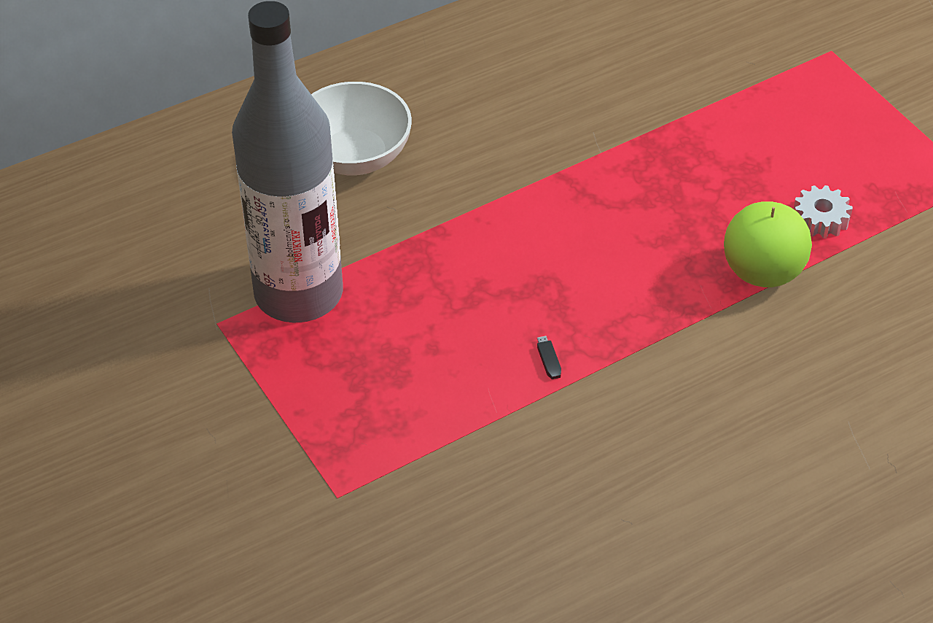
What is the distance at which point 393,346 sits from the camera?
158.6cm

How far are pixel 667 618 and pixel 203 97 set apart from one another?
690 millimetres

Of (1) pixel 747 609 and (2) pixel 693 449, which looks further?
(2) pixel 693 449

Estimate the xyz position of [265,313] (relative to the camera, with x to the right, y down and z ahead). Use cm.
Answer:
(-16.9, 0.2, 161.0)

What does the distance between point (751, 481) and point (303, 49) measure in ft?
2.599

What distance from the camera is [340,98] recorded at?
5.730 ft

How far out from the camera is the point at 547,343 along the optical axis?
5.181 ft

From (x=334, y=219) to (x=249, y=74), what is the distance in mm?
524

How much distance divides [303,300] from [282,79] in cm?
22.3

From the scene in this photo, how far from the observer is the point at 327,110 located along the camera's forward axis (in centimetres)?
174.6

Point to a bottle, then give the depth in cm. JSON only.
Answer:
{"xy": [286, 180], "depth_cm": 147.8}

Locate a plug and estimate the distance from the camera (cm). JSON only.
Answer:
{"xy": [549, 357], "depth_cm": 156.9}

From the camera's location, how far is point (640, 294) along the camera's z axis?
1.622m

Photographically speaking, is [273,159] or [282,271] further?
[282,271]

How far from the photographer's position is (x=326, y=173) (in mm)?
1501

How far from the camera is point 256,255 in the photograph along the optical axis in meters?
1.559

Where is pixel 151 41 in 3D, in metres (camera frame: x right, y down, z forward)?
(-0.317, -0.271, 1.929)

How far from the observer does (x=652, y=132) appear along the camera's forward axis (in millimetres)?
1752

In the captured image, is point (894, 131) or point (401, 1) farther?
point (401, 1)
